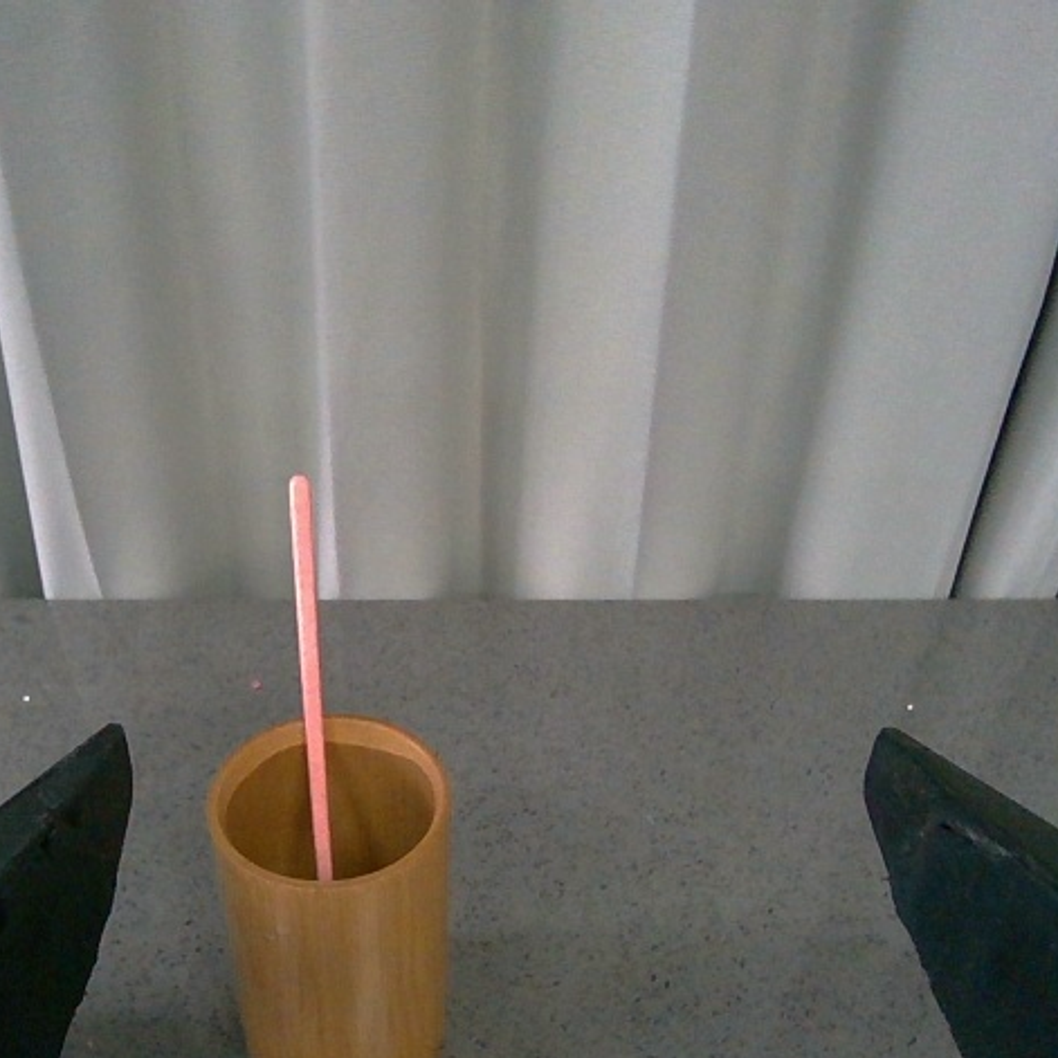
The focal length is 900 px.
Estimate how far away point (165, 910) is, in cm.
41.5
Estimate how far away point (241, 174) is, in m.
0.524
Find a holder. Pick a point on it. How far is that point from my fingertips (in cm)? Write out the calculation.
Where the fingertips would meet: at (477, 751), depth ≈ 10.0 cm
Holder: at (333, 944), depth ≈ 27.8 cm
Ahead = object depth − fingertip depth = 27.8 − 10.0 = 17.8 cm
Right of the fingertips ≈ -3.1 cm
Down from the fingertips ≈ 10.0 cm
Distance = √(ahead² + right² + down²) = √(17.8² + (-3.1)² + 10.0²) = 20.7 cm
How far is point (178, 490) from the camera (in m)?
0.620
